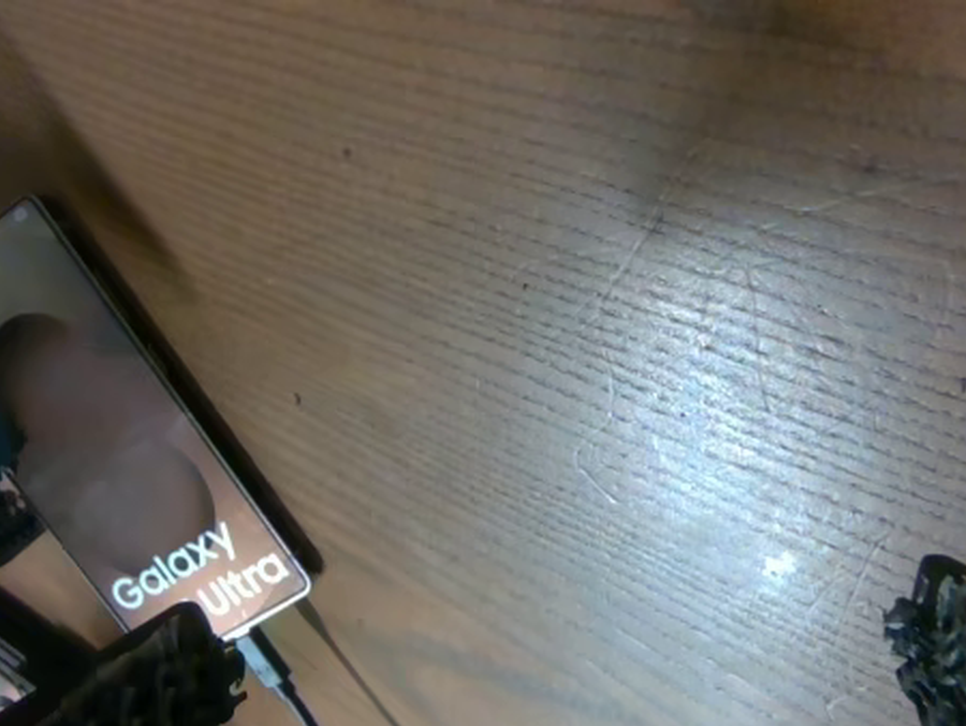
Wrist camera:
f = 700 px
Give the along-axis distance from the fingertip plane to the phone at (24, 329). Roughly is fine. 15 centimeters.
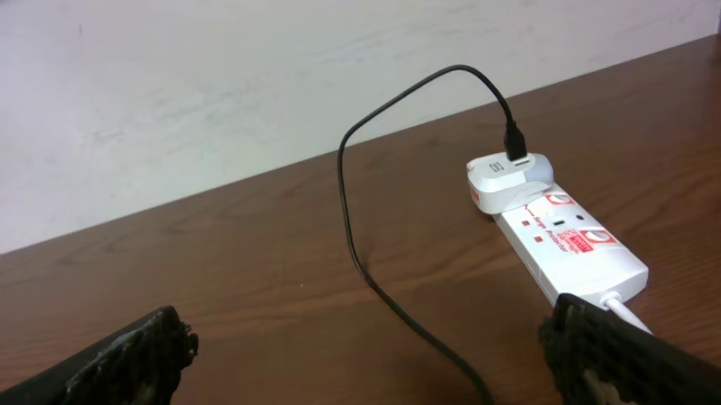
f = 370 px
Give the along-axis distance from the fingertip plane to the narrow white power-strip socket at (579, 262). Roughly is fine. 14 centimeters.
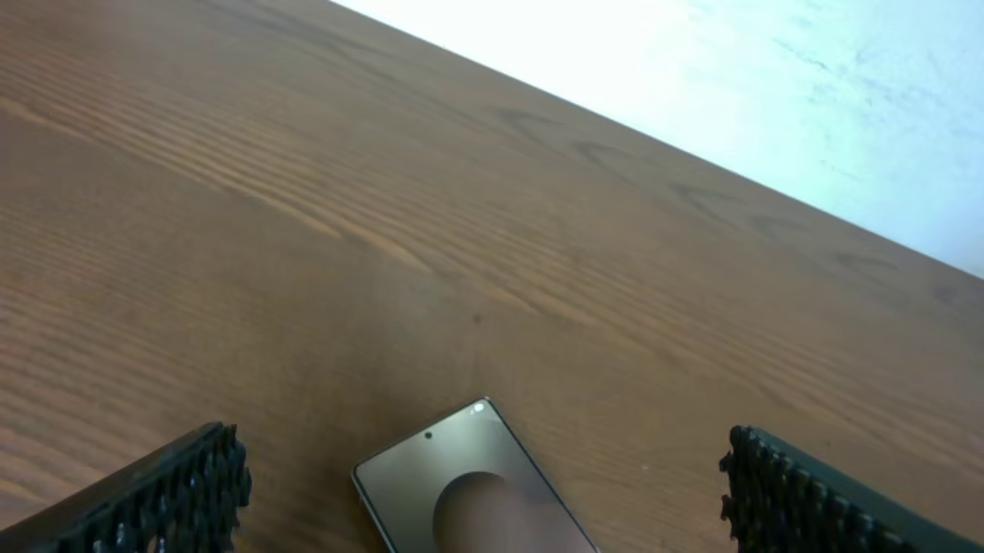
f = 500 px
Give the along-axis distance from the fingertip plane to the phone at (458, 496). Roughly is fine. 9 centimeters.
